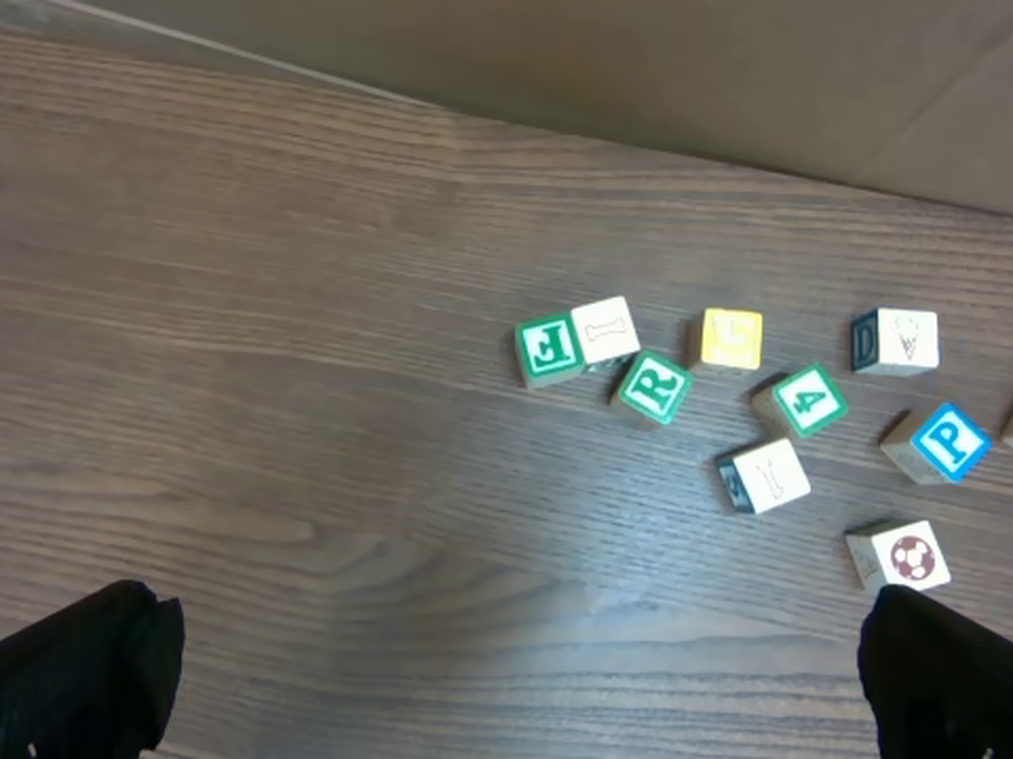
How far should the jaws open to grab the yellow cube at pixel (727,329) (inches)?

1.3 inches

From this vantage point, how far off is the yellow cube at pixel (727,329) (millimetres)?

355 millimetres

